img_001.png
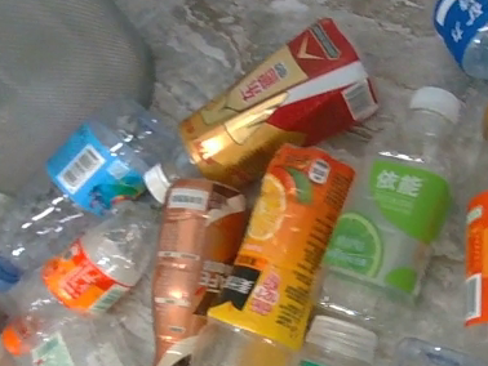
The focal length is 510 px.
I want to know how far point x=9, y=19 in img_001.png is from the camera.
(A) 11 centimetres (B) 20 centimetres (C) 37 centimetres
C
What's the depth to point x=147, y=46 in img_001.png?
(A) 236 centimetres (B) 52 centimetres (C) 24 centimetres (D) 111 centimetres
B
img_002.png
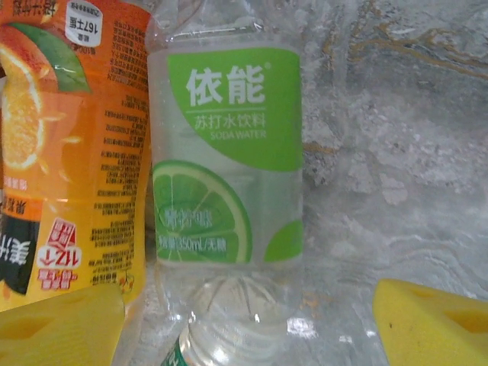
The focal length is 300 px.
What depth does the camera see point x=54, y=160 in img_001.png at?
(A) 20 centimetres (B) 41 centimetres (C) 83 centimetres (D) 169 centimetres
B
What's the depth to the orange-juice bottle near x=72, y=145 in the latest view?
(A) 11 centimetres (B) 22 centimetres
A
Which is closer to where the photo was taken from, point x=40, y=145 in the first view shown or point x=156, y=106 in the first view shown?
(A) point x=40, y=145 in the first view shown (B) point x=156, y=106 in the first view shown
A
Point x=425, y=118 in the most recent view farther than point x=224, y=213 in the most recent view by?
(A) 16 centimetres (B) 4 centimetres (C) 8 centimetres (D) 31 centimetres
B
